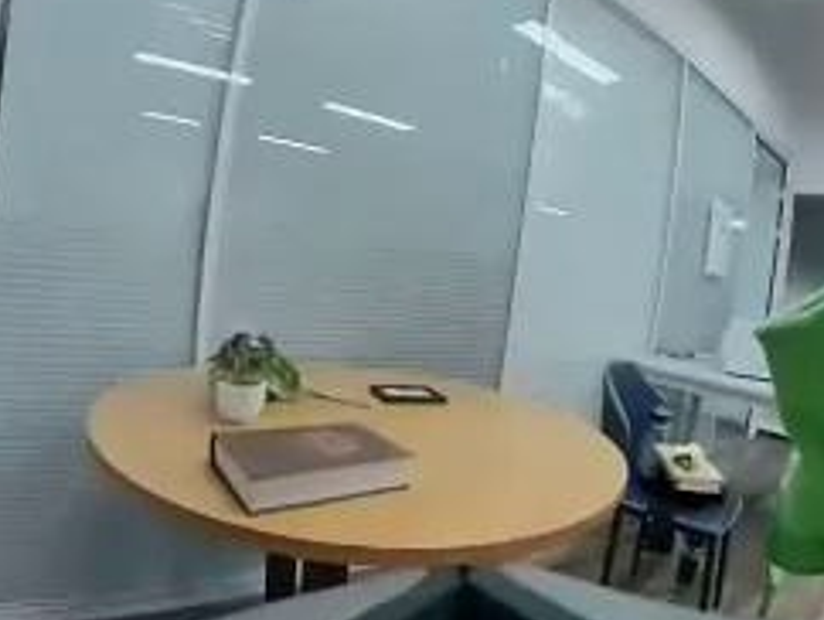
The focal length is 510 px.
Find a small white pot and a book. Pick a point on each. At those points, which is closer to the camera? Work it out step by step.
Small white pot: pixel (240, 407), depth: about 78.9 cm
Book: pixel (277, 468), depth: about 55.3 cm
Comparison: 55.3 < 78.9
Closer: book
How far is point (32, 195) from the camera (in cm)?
92.0
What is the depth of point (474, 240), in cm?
175.9
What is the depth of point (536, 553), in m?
0.576
